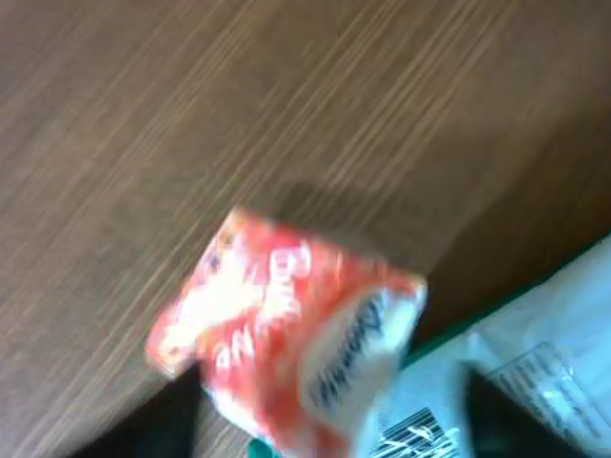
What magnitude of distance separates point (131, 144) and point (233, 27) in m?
0.068

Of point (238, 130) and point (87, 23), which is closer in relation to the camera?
point (238, 130)

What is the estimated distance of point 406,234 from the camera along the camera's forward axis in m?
0.150

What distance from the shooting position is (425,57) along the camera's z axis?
0.164 metres

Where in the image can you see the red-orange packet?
(293,323)

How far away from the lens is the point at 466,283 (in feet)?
0.468

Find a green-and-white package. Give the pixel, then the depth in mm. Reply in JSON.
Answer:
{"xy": [603, 305], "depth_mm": 109}

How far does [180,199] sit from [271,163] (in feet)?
0.132

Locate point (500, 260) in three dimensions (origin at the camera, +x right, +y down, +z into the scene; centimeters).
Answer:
(6.9, 1.1, 14.2)

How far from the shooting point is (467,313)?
0.140 meters

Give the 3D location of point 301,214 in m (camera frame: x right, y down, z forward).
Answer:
(-0.001, -0.006, 0.160)

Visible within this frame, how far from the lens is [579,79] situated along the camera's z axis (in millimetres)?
149

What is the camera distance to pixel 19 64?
0.203 metres

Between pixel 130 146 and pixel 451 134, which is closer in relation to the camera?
pixel 451 134

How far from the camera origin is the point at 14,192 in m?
0.187

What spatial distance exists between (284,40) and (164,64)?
0.055 m

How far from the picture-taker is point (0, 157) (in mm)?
193

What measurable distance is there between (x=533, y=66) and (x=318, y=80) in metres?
0.085
